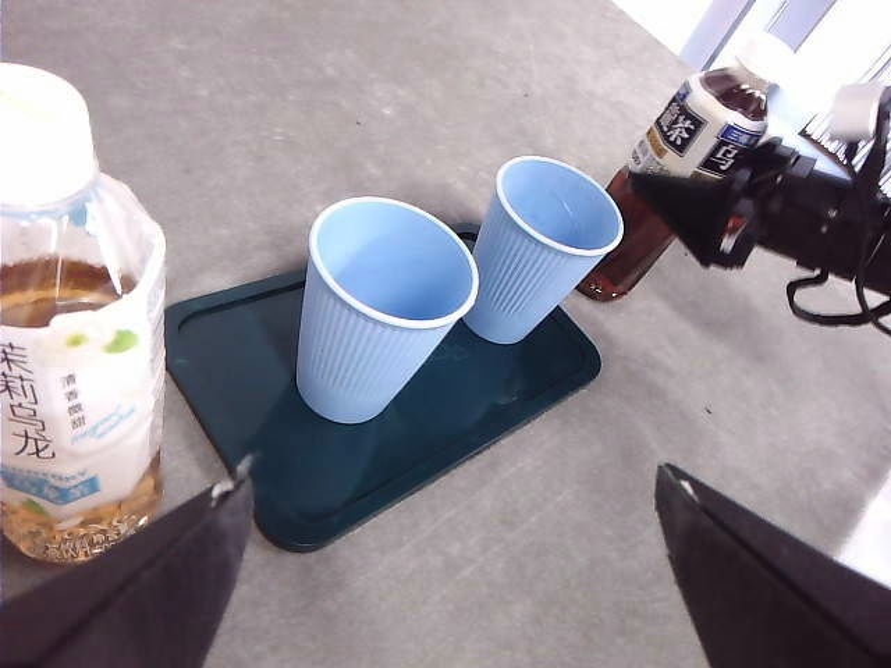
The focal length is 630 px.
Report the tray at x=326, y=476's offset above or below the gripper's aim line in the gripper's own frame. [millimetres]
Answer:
down by 120 millimetres
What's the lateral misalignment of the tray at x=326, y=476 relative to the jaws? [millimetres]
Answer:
left by 71 millimetres
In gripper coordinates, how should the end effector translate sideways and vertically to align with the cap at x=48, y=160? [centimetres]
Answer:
left by 9.3 centimetres, up by 5.8 centimetres
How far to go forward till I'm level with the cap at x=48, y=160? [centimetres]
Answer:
4.2 centimetres
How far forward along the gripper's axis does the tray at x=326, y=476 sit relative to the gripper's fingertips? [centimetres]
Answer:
18.8 centimetres
